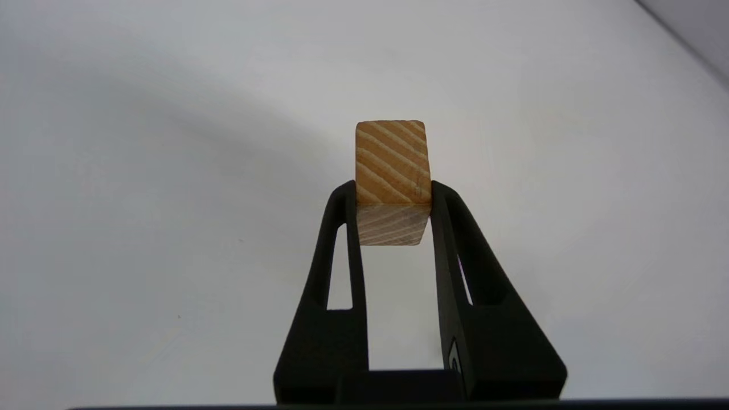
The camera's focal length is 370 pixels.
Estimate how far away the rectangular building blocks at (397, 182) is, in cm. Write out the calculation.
True size: about 2.5 cm
Endpoints: (355, 184), (430, 181)
Size in pixels = sqrt((430 - 355)^2 + (184 - 181)^2) = 75 px
Depth = focal length * true size / size in pixels = 370 * 2.5 / 75 = 12.3 cm
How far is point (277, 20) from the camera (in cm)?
26.5
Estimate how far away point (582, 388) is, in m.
0.426
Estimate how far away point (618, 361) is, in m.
0.429
